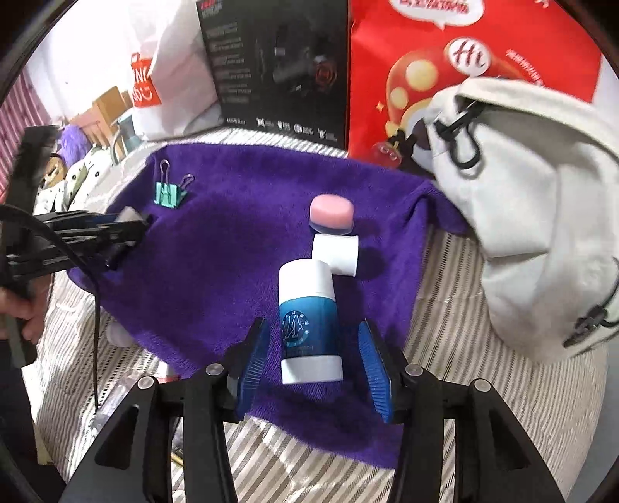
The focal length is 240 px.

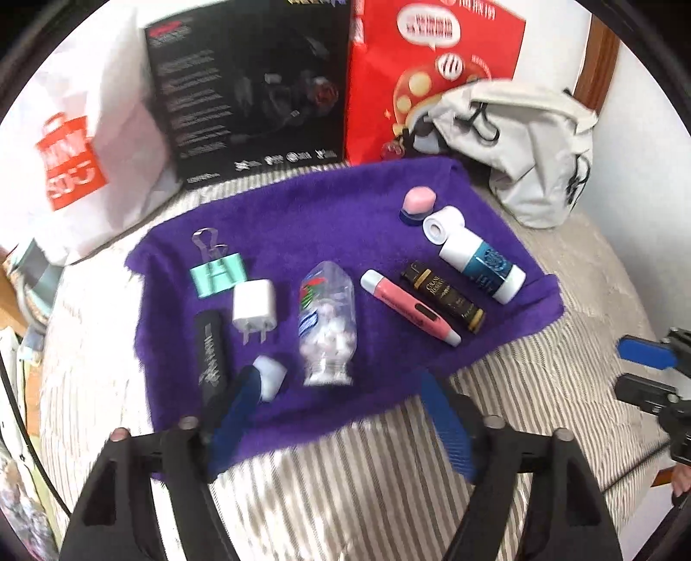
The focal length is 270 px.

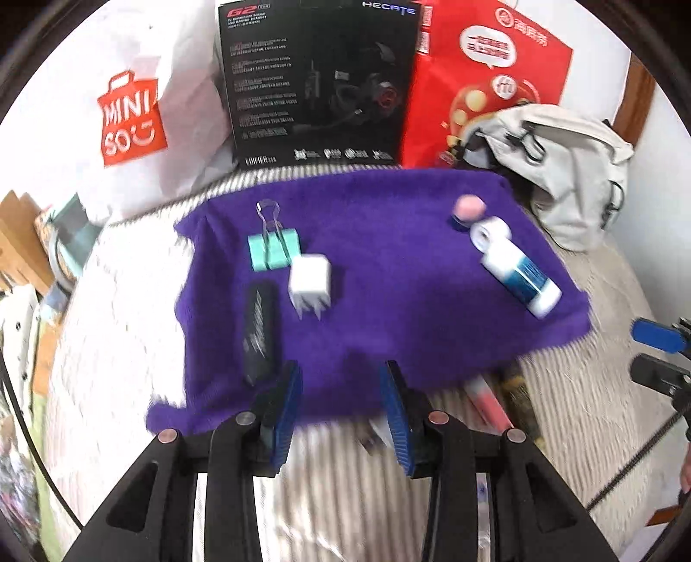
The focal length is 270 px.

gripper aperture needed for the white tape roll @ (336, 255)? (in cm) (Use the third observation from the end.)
Roughly 3.1 centimetres
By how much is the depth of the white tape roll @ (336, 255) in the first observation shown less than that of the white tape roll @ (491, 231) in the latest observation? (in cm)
6.0 centimetres
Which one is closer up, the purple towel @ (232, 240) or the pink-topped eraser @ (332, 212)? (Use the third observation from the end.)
The pink-topped eraser
